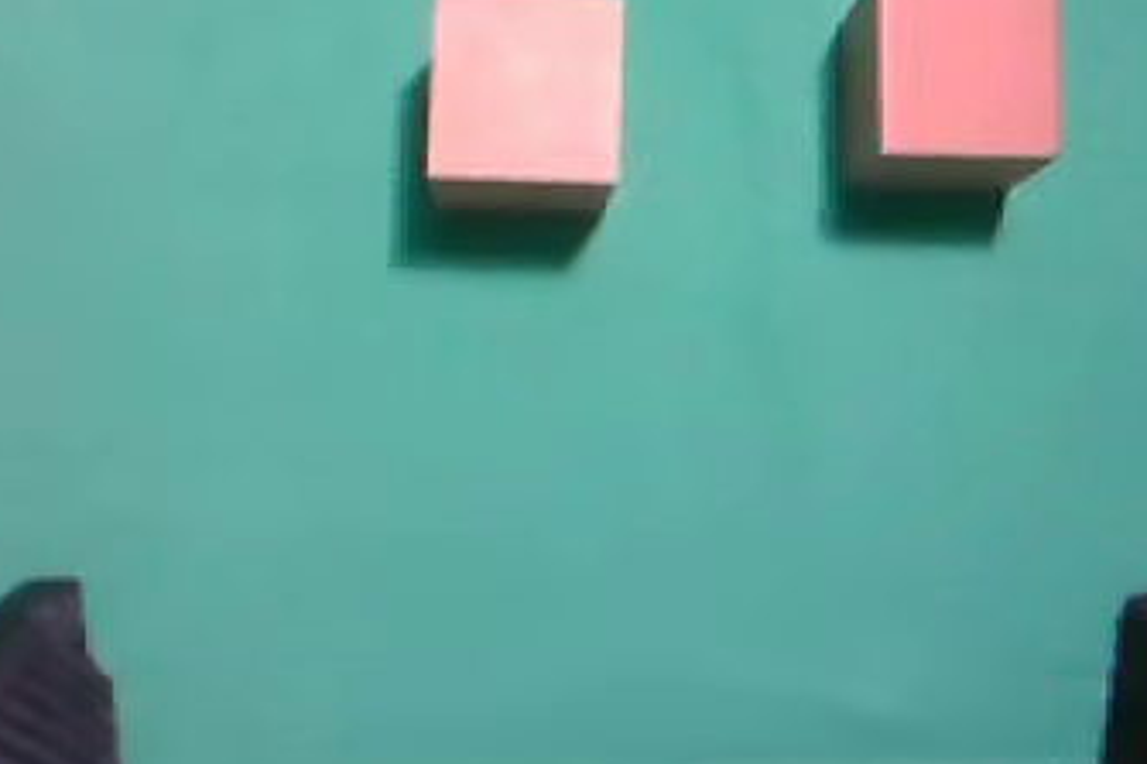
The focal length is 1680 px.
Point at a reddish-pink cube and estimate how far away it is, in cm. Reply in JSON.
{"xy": [953, 49], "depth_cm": 27.4}
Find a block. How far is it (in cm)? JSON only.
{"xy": [525, 59], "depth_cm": 26.9}
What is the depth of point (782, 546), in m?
0.287
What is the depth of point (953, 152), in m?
0.272
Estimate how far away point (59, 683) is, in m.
0.103
